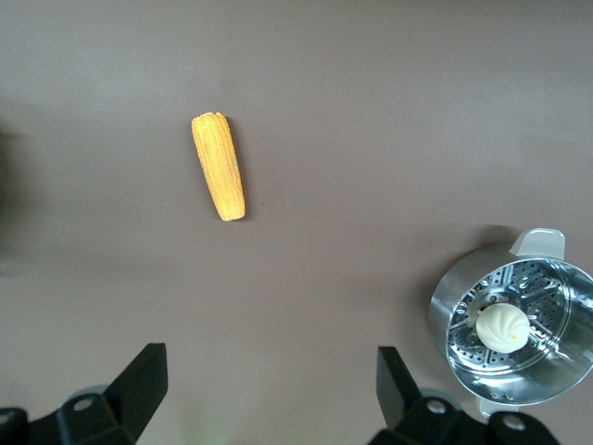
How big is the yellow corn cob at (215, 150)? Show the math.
True size ≈ 15.2 cm
Edge pixels: (206, 113), (233, 219)
Size in the image = √((233 − 206)² + (219 − 113)²) = 109 px
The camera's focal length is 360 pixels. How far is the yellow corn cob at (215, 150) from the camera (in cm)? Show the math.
Depth = focal length × true size / size in the image = 360 × 15.2 / 109 = 50.2 cm
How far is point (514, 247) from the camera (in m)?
0.51
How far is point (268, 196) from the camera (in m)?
0.55
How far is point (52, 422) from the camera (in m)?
0.10
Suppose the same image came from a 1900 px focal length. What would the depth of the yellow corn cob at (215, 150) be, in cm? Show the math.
Depth = focal length × true size / size in the image = 1900 × 15.2 / 109 = 265.0 cm
